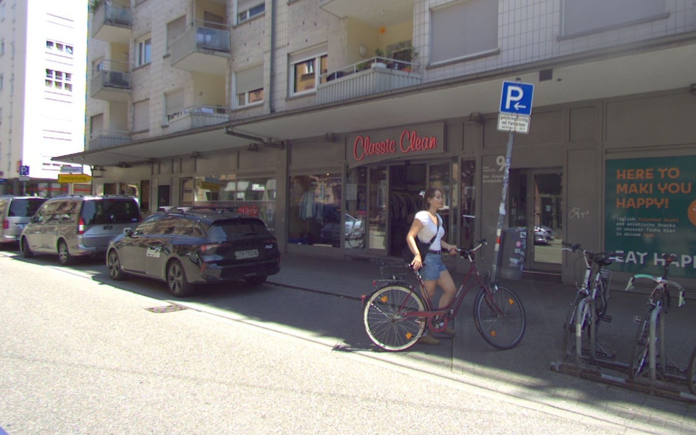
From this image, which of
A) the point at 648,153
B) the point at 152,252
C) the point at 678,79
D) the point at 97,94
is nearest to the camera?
the point at 678,79

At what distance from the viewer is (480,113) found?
32.8ft

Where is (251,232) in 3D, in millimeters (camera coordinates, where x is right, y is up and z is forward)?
(-1670, -252, 8517)

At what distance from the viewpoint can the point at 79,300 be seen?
8.43 meters

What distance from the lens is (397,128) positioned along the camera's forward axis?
38.2 ft

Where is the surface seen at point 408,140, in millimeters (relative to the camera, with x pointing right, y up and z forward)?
(1437, 1780, 11320)

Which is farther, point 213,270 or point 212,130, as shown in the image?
point 212,130

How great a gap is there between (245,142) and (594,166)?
10446 mm

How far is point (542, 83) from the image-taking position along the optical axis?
19.8 feet

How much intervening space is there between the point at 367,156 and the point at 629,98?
6064 mm

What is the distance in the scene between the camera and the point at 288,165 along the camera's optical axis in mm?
14487

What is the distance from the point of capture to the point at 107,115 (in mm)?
23615

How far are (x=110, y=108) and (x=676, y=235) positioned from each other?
23608mm

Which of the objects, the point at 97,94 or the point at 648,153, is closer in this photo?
the point at 648,153

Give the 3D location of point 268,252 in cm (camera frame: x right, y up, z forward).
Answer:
(-138, -59, 853)

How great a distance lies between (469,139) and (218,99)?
11494mm

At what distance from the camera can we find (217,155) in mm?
17429

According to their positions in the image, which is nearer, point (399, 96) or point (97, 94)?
point (399, 96)

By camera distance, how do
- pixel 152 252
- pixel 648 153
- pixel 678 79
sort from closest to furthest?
1. pixel 678 79
2. pixel 648 153
3. pixel 152 252

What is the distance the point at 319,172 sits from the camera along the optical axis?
13660mm

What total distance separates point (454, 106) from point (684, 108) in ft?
13.2

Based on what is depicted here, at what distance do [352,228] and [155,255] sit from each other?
5.40 m

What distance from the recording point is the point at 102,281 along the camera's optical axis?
1068cm
